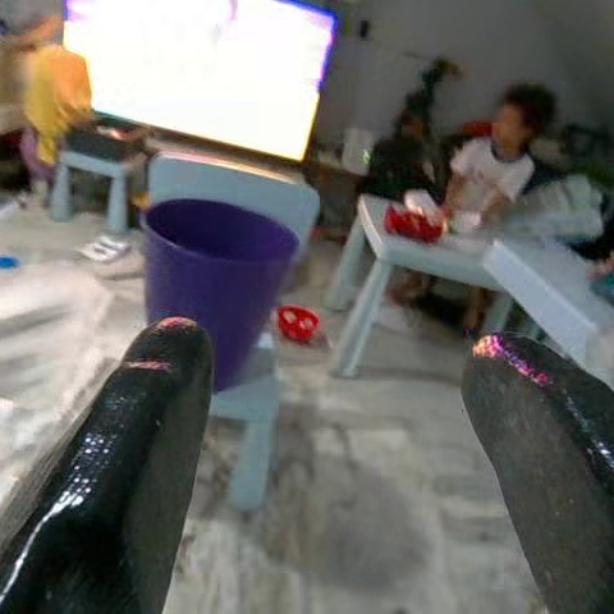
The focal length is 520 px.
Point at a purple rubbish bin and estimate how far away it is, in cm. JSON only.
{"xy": [198, 284], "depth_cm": 86.2}
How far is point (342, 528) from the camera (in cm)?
113.1
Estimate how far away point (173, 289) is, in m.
0.875
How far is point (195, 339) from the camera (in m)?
0.093
